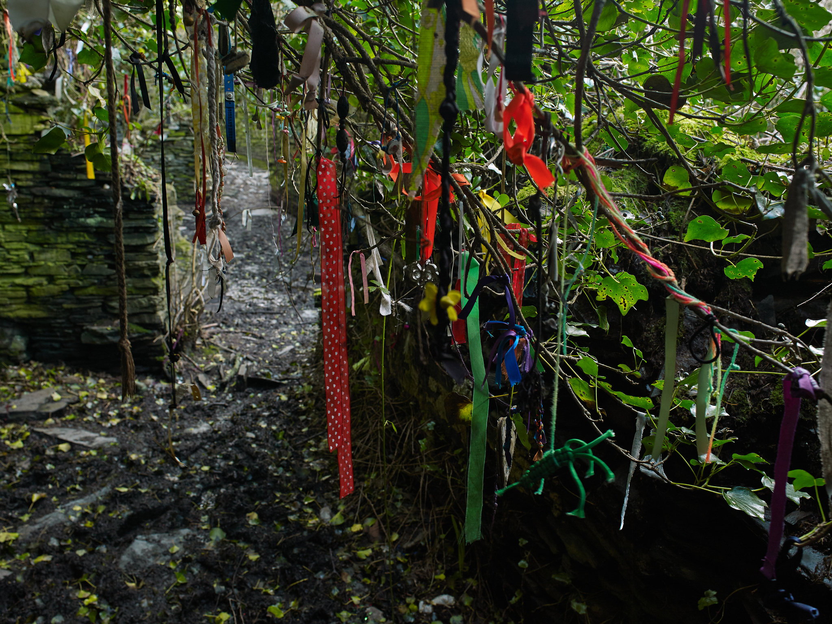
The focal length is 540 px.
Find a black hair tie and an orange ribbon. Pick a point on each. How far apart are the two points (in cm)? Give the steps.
Black hair tie: at (713, 338), depth ≈ 64.3 cm
Orange ribbon: at (524, 137), depth ≈ 57.3 cm
Gap in the image plane ≈ 32.3 cm
Depth gap = 64.3 - 57.3 = 7.0 cm
Straight-line distance = √(gap in the image plane² + depth gap²) = √(32.3² + 7.0²) = 33.0 cm
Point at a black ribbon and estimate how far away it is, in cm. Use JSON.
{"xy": [141, 83], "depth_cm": 99.6}
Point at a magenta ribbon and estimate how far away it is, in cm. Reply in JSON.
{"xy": [783, 460], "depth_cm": 60.8}
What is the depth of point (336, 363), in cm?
101.9
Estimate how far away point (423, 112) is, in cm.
56.0
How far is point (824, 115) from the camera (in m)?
0.800
